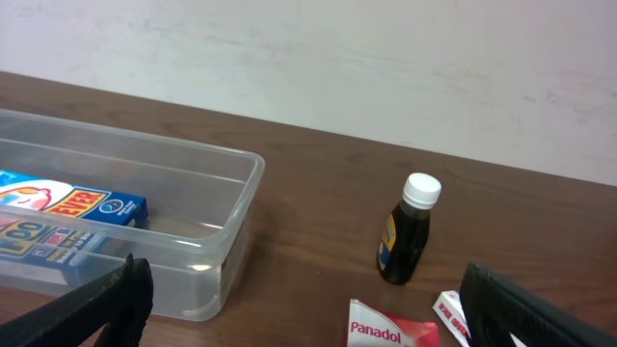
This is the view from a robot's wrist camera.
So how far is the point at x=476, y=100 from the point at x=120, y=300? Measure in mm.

596mm

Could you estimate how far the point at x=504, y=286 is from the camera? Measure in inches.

3.0in

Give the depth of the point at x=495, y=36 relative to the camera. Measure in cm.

48.9cm

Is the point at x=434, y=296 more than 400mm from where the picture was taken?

no

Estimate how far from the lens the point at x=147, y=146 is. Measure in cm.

30.9cm

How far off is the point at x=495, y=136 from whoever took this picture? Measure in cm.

56.5cm

